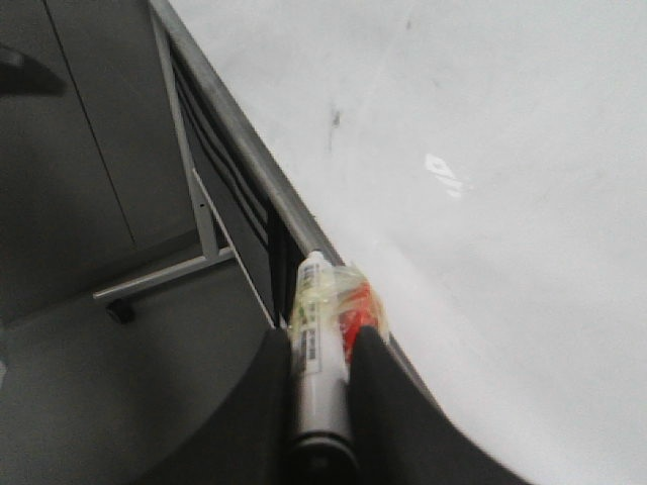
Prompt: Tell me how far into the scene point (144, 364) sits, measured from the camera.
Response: Approx. 1.214 m

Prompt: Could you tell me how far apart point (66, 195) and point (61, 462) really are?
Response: Approx. 0.579 m

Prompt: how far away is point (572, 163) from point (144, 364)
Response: Approx. 1.183 m

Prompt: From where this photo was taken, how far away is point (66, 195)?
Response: Approx. 1.039 m

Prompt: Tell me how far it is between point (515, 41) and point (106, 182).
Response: Approx. 0.971 m

